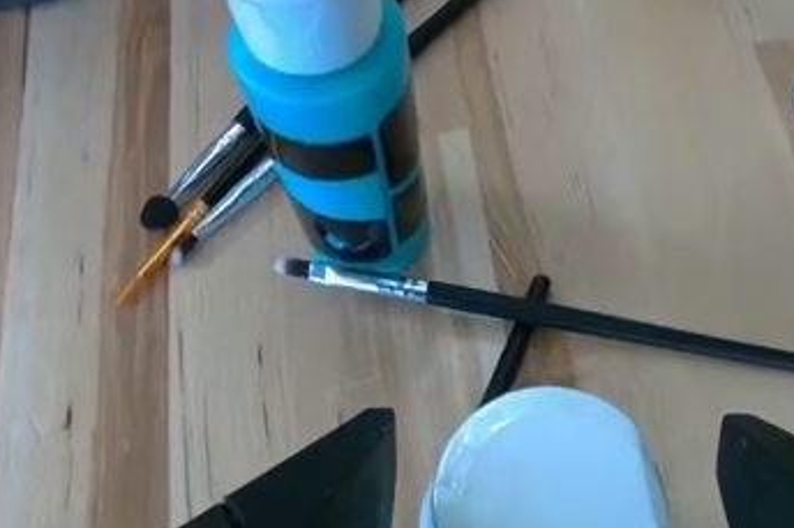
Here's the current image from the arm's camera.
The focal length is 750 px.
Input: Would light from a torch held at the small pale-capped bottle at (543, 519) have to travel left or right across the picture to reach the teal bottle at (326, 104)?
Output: Left
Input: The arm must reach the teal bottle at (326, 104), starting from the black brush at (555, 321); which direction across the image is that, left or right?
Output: Left
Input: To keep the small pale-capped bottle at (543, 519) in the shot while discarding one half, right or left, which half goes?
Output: Left
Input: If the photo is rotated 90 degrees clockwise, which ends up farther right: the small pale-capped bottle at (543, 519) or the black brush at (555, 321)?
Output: The black brush
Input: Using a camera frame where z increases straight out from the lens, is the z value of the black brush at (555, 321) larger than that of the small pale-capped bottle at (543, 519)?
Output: Yes
